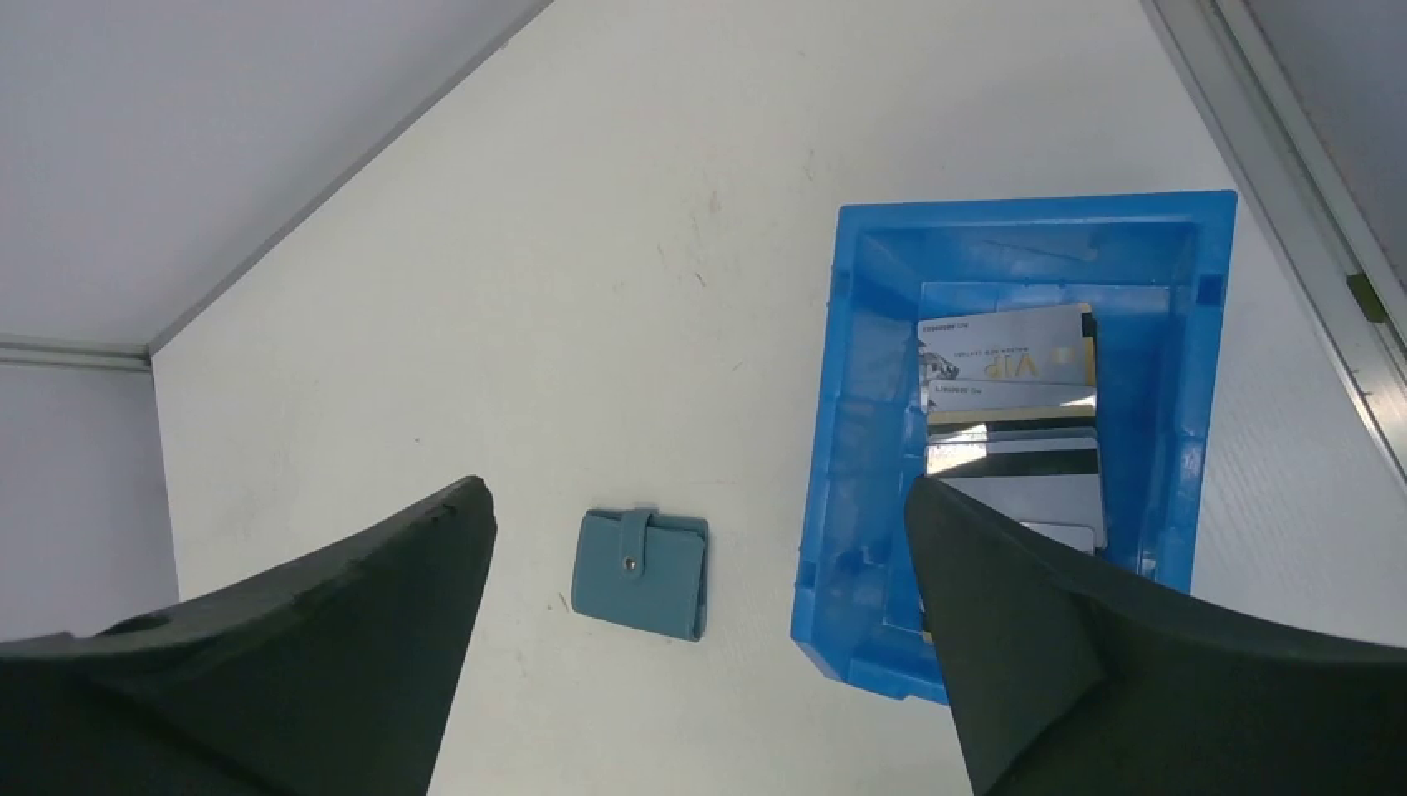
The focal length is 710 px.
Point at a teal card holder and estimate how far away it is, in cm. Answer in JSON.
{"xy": [642, 548], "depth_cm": 49.4}
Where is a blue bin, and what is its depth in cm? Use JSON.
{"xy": [1115, 252], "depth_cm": 32.0}
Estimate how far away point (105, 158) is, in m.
0.660
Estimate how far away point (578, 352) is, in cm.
56.0
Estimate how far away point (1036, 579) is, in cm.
9.1
